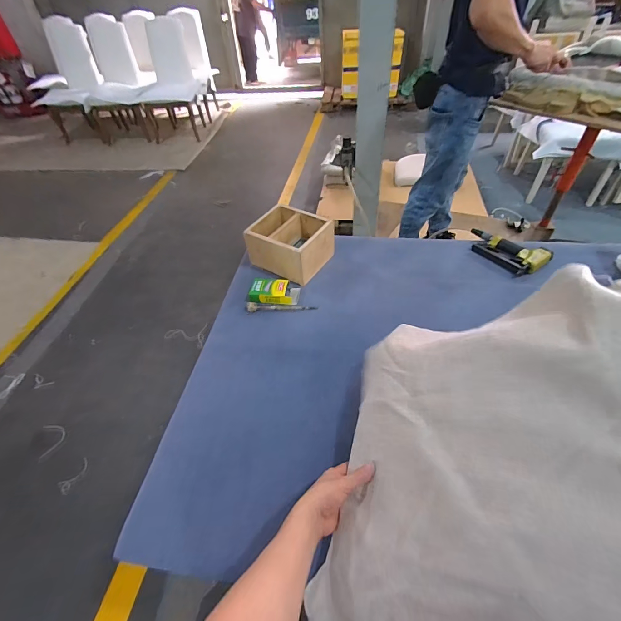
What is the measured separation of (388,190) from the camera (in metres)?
2.651

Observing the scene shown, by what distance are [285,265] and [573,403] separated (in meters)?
0.756

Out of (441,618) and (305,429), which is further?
(305,429)

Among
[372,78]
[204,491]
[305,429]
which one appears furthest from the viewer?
[372,78]

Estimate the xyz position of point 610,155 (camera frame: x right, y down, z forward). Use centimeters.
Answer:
(185.1, -95.4, 205.4)

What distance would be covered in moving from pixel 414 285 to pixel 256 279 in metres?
0.472

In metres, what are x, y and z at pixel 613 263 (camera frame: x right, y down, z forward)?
(0.916, -0.143, 1.005)

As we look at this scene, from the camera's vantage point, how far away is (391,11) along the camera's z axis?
3.479 feet

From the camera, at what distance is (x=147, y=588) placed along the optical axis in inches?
47.35

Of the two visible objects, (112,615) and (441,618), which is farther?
(112,615)

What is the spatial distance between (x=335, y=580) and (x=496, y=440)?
33.5 cm

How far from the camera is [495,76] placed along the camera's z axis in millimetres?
1066

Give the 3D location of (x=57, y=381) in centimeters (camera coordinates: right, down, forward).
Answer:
(-139.1, 39.3, 182.8)

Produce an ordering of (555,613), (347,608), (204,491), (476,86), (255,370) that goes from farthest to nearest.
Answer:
(476,86) → (255,370) → (204,491) → (347,608) → (555,613)

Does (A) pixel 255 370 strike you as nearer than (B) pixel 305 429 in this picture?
No

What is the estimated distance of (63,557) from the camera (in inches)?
55.04

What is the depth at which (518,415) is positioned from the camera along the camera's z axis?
42.0cm

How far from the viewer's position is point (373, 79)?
1.215 m

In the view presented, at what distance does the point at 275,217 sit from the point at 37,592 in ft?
5.749

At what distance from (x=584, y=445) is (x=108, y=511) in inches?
72.04

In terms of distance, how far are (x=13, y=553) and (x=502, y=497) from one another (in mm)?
1920

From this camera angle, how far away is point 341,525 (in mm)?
568

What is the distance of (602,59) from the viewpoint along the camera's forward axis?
1.305 metres
